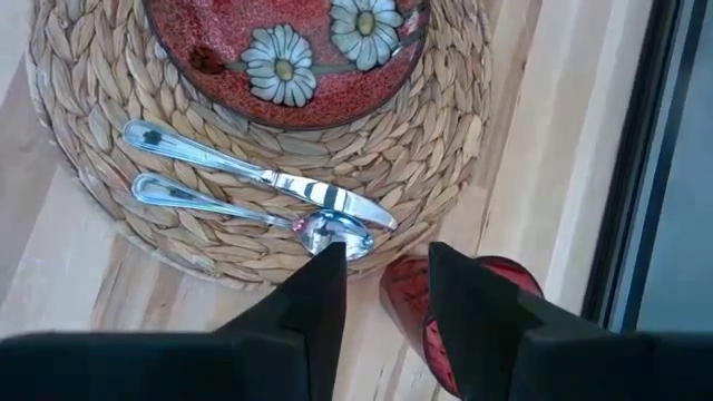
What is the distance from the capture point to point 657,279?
374 millimetres

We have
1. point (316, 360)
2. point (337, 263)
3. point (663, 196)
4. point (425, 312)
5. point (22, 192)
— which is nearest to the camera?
point (316, 360)

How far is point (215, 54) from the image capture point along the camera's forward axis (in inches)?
10.36

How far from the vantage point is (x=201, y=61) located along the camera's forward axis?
0.256 meters

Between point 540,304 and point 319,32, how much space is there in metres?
0.272

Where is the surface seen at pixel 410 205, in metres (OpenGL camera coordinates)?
(0.047, -0.004, -0.313)

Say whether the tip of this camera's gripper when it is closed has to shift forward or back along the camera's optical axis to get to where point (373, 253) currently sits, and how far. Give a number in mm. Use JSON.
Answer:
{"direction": "forward", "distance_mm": 194}

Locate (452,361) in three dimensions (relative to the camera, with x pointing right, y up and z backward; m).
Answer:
(0.023, -0.038, -0.086)

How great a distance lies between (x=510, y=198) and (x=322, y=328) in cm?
32.6

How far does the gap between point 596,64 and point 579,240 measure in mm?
187

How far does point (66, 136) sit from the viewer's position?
0.827ft

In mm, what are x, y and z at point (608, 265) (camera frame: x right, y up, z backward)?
(253, -65, -359)

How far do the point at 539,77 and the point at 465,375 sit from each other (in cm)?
36.2

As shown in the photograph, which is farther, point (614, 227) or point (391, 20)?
point (614, 227)

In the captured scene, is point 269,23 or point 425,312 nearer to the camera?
point 425,312

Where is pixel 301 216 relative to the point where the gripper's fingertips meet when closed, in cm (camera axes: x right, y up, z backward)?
(-5.4, 0.6, -17.9)

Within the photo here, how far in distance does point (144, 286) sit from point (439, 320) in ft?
0.834

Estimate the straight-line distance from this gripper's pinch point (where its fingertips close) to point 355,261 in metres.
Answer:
0.193

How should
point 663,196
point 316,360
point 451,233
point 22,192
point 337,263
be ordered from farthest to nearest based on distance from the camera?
point 663,196 → point 451,233 → point 22,192 → point 337,263 → point 316,360

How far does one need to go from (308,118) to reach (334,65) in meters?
0.052

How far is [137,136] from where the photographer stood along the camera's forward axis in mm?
259

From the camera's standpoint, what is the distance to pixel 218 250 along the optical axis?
27.5cm

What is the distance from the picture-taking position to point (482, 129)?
1.096 feet

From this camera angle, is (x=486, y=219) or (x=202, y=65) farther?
(x=486, y=219)

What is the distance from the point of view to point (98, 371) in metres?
0.033

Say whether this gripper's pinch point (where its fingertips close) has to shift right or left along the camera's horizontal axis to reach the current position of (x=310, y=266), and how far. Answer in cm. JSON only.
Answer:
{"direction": "left", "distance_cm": 2.1}

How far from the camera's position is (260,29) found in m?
0.273
